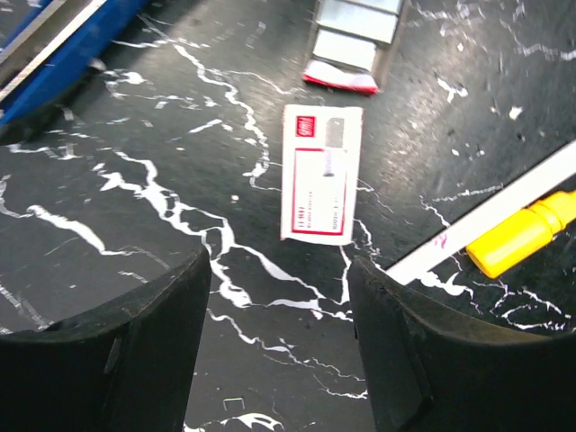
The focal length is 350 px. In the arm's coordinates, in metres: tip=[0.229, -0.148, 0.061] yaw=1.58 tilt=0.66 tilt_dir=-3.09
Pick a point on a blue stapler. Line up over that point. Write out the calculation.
Blue stapler: at (49, 53)
Going straight down, the gripper lands at: (281, 233)
Error right in the picture ≈ -0.106 m
Error up in the picture ≈ 0.090 m
Picture right, in the arm's axes = (cos(yaw), sin(yaw)) = (cos(1.58), sin(1.58)) = (-0.009, 1.000)
Picture up, in the arm's axes = (-sin(yaw), cos(yaw)) = (-1.000, -0.009)
Move = error right × picture right + error up × picture up = -0.106 × (-0.009, 1.000) + 0.090 × (-1.000, -0.009) = (-0.089, -0.107) m
Target = tip + move = (0.229, -0.148) + (-0.089, -0.107) = (0.140, -0.255) m
Distance to move = √((-0.089)² + (-0.107)²) = 0.139 m
Lined up already (within 0.02 m)? 0.139 ≥ 0.02, so no
